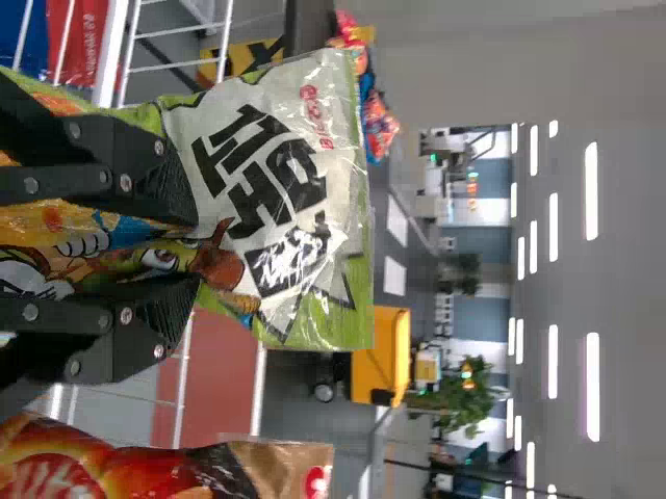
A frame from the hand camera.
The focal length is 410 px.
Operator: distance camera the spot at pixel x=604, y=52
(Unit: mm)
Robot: approx. 1483 millimeters
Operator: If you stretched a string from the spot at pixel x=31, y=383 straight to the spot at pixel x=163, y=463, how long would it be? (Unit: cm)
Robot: approx. 9.5 centimeters
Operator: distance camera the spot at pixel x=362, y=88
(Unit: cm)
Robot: approx. 140.7 centimeters
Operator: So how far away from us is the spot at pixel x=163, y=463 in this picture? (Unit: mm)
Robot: approx. 176 millimeters
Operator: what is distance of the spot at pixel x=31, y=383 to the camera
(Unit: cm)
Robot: approx. 10.2 centimeters
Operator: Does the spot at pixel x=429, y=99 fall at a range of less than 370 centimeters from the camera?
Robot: yes
